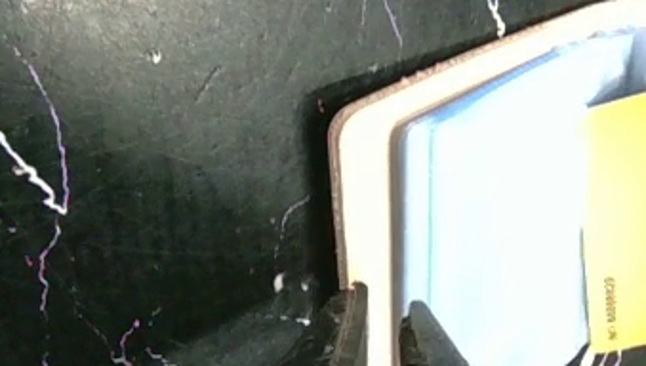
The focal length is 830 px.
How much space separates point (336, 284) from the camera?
16.7cm

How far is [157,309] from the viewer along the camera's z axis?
0.14 metres

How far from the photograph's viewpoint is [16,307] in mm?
127

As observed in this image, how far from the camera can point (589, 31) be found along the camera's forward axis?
0.18 meters

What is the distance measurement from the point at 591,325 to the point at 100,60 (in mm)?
154

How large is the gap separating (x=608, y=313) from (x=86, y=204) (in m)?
0.15

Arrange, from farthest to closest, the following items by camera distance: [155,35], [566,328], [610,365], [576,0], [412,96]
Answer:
[610,365]
[566,328]
[576,0]
[412,96]
[155,35]

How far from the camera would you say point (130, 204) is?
0.432ft

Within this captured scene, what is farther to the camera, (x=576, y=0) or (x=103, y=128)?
(x=576, y=0)

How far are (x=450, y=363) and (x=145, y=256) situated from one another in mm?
56

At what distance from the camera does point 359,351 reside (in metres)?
0.12

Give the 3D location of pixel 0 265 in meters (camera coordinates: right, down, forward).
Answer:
(-0.046, 0.012, 0.123)

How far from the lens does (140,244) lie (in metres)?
0.14

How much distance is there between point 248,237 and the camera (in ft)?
0.49

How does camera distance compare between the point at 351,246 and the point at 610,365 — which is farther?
the point at 610,365

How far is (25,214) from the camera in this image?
0.400 feet

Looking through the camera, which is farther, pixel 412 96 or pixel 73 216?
pixel 412 96

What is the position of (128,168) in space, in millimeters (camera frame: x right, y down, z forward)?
(-29, -2, 128)

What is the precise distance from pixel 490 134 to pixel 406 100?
0.83 inches

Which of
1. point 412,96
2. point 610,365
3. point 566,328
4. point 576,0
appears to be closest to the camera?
point 412,96

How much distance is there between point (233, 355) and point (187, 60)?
2.37 inches

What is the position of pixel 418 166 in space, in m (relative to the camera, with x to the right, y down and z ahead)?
(0.018, -0.003, 0.152)
